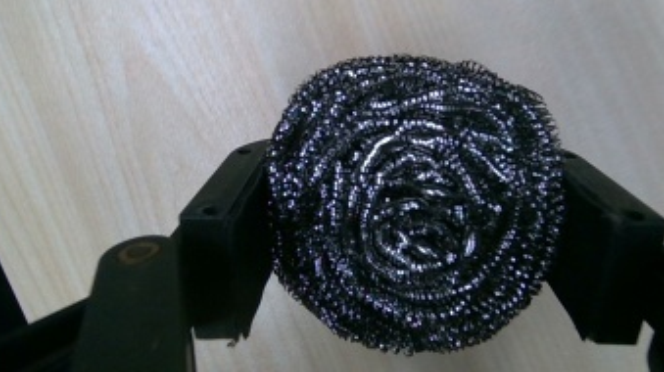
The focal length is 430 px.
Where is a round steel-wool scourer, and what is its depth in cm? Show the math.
Pixel: (414, 161)
Endpoints: (271, 211), (563, 197)
Span in the image = sqrt((563 - 271)^2 + (211 - 197)^2) = 292 px
Physical span: about 5.0 cm
Depth = focal length * physical span / span in the image = 430 * 5.0 / 292 = 7.4 cm
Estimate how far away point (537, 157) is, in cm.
6.8
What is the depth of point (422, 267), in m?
0.069
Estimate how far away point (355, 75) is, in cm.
7.3
